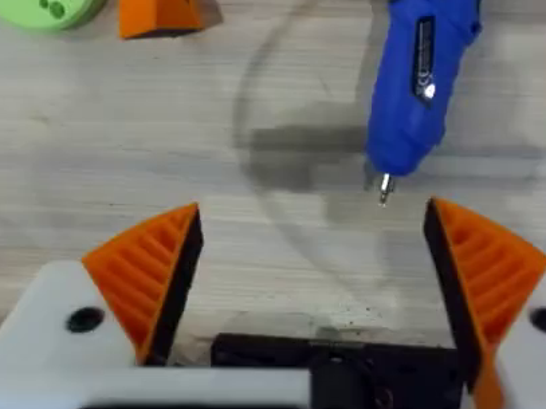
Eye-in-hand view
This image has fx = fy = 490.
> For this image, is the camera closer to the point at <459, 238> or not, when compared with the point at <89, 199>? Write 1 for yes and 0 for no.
1
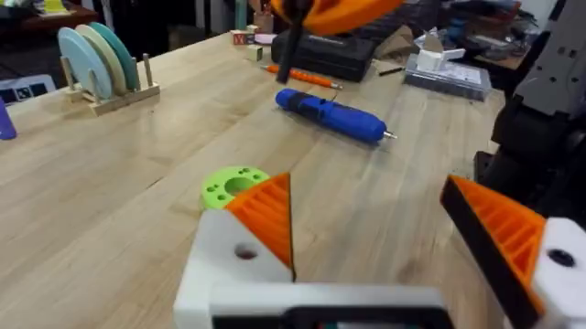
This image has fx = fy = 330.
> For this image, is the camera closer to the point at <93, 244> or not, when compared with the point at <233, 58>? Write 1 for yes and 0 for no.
1
